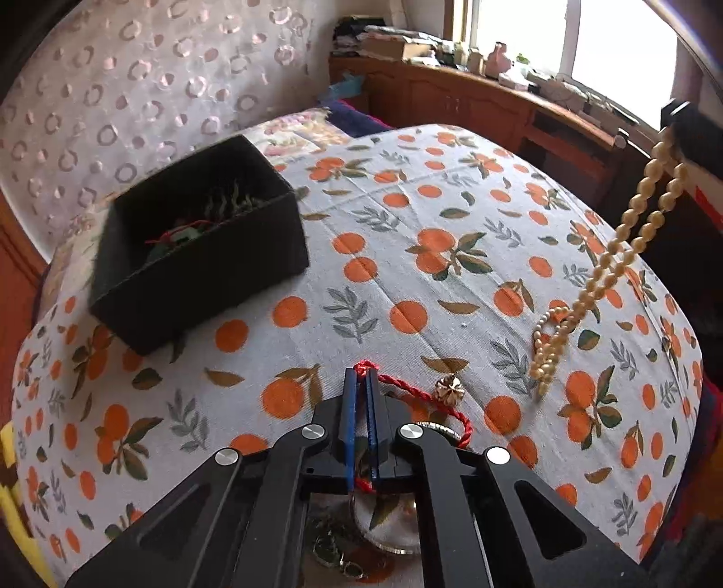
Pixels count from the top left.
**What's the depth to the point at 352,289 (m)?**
The depth is 0.162 metres.

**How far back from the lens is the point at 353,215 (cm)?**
That's 19.9 centimetres.

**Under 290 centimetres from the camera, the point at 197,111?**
Yes.

